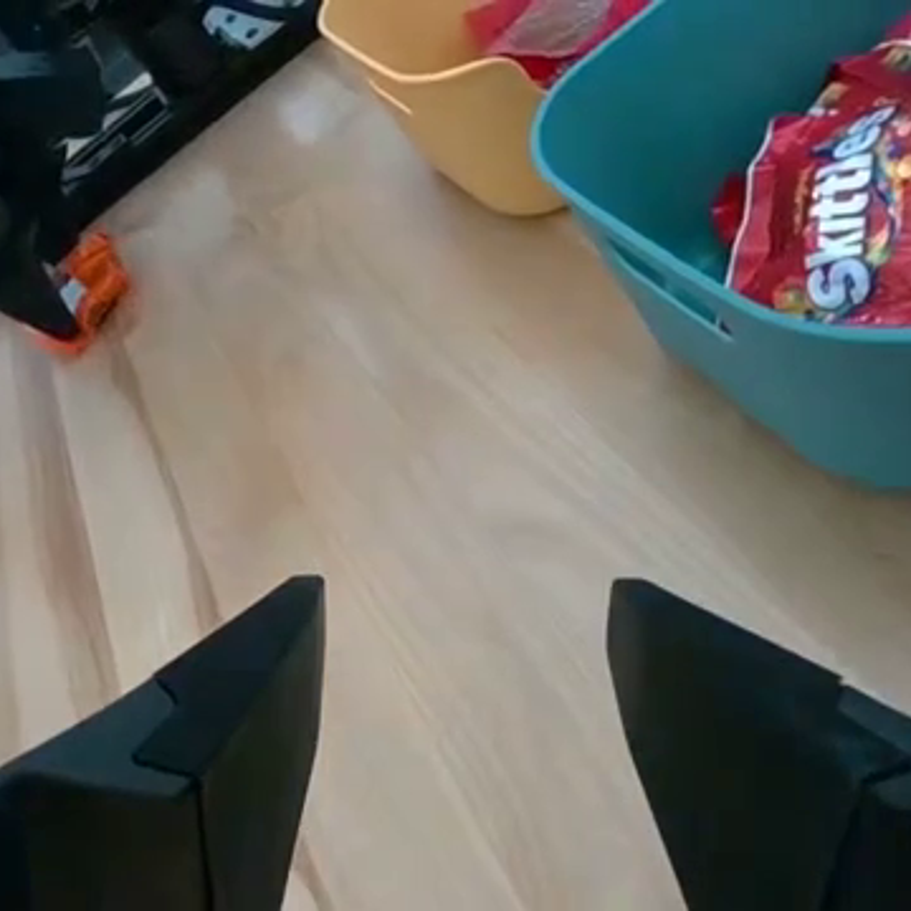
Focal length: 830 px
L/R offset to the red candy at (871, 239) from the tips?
3.9 inches to the right
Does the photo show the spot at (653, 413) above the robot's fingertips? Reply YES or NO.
YES
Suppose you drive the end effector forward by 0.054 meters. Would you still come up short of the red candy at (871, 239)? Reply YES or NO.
YES
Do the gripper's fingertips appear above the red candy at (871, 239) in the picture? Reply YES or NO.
NO
